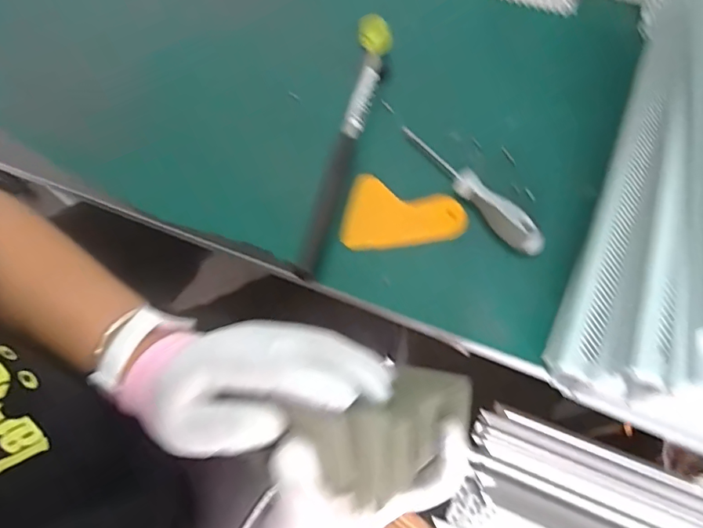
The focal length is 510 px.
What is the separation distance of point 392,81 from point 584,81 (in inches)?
10.24

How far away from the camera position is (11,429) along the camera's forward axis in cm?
24.8

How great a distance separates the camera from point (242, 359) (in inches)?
11.05

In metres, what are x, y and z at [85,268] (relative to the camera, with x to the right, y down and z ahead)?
(-0.184, 0.003, 0.355)

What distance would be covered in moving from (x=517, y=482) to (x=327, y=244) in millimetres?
309

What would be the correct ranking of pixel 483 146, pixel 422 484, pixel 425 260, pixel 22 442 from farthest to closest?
pixel 483 146
pixel 425 260
pixel 422 484
pixel 22 442

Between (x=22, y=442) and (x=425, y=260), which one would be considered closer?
(x=22, y=442)

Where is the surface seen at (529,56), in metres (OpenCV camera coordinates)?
(0.242, -0.282, 0.698)

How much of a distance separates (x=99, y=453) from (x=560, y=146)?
2.246 feet

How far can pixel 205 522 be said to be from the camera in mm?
502

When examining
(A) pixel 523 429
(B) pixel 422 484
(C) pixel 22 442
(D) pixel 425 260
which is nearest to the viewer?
(C) pixel 22 442

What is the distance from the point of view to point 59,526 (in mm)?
237

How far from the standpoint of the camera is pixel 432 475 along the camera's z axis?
1.013 feet

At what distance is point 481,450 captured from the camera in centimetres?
53.3

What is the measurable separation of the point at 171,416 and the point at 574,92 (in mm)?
664

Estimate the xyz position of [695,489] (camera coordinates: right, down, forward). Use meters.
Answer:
(0.331, 0.216, 0.491)

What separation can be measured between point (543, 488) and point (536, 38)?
553 mm

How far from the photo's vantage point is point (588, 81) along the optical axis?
688 millimetres

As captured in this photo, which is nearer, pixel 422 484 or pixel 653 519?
pixel 422 484

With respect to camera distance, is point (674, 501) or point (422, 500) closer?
point (422, 500)

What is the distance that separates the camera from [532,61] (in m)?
0.700

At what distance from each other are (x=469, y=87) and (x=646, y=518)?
570 millimetres

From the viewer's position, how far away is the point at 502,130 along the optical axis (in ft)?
2.486
